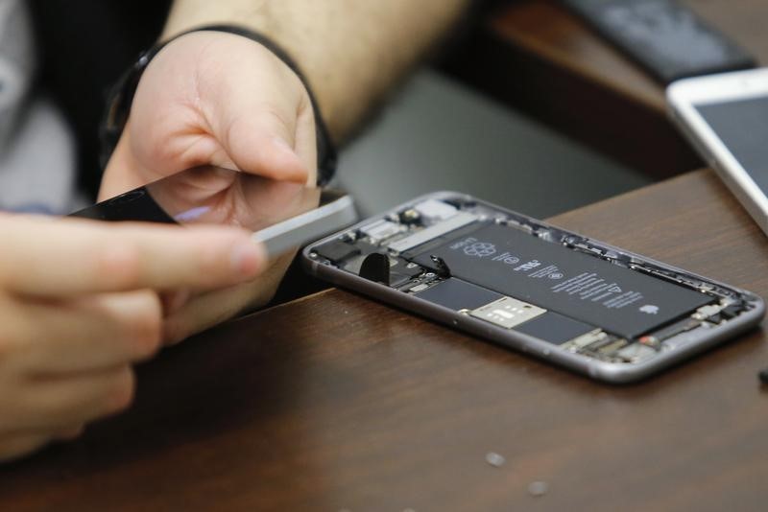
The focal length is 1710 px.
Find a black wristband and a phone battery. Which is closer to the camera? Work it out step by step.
Black wristband: at (141, 63), depth: about 64.9 cm
Phone battery: at (563, 279), depth: about 49.8 cm
Comparison: 49.8 < 64.9
Closer to the camera: phone battery
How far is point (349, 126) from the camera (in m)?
0.787
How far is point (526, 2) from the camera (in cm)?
79.9
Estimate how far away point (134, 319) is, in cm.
43.6
